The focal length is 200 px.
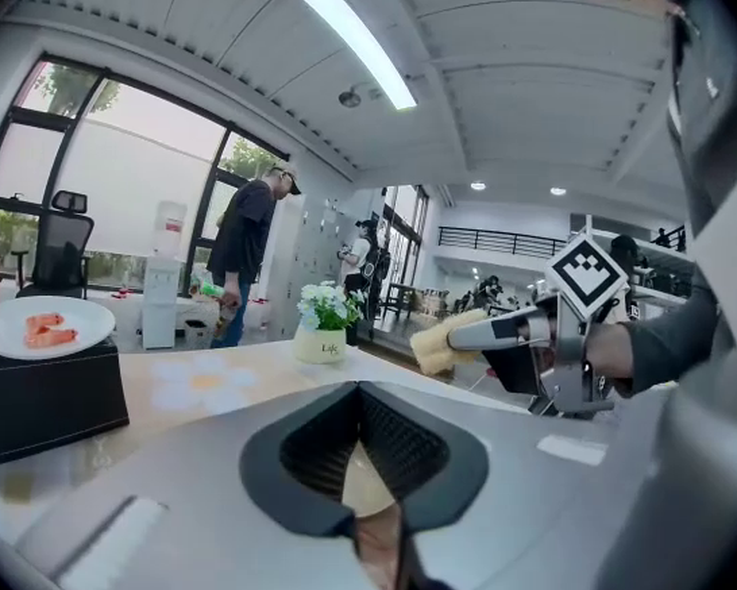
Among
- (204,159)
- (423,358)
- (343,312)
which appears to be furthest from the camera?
(204,159)

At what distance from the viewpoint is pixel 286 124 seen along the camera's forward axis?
76.24 inches

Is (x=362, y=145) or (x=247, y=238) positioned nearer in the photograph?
(x=247, y=238)

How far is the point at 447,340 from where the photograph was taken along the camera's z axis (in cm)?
22.6

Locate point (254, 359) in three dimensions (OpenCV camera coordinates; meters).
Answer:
(-0.227, 0.133, 0.366)

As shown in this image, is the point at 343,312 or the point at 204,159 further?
the point at 204,159

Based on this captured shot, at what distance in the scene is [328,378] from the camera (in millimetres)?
377

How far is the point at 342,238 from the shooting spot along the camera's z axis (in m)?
2.786

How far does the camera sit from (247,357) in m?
0.367

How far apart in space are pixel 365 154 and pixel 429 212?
2061 mm

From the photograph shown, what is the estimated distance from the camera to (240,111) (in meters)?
1.531

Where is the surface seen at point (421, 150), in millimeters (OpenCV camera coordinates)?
(748, -1962, 2359)

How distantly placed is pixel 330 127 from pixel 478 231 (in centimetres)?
325.3

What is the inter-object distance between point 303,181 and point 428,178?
5.846 ft

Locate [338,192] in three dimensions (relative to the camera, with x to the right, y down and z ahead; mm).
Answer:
(-494, -1701, 3095)

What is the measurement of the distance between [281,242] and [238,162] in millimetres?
1172

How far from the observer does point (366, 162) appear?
115.48 inches

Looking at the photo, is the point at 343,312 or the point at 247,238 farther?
the point at 247,238

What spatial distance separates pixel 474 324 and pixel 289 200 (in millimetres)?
2675

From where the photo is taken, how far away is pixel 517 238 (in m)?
3.329

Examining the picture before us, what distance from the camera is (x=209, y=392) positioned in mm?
231

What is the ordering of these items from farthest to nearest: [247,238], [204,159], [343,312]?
[204,159] → [247,238] → [343,312]

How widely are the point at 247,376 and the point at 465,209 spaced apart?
15.276 ft
